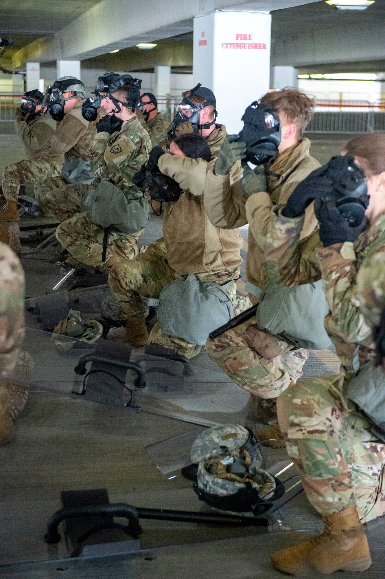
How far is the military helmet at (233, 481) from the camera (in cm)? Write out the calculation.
Edge pixels: (193, 488), (284, 488)
Actual span: about 35.0 cm
Span in pixels = 284 - 193 = 91 px
Focal length: about 620 px
Distance from the camera = focal length * actual span / span in pixels = 620 * 35.0 / 91 = 238.5 cm
